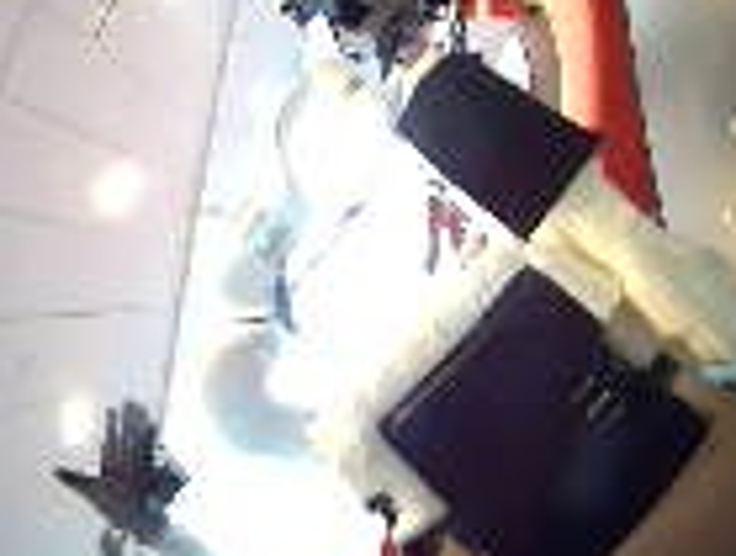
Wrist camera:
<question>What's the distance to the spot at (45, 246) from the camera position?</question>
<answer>1581 millimetres, roughly.</answer>
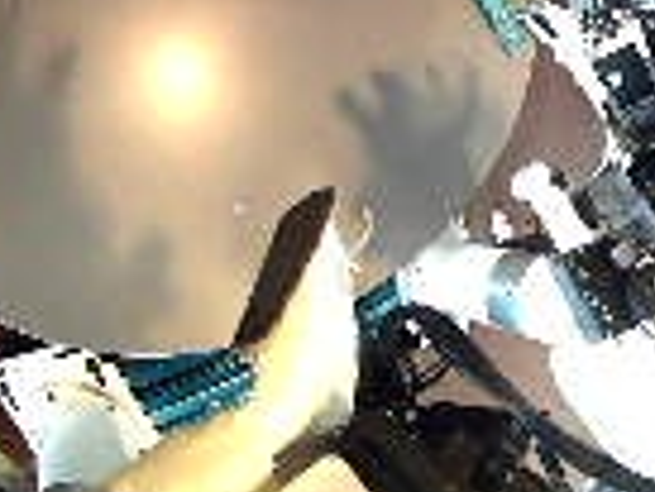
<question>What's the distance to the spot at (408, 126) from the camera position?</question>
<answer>344 millimetres, roughly.</answer>
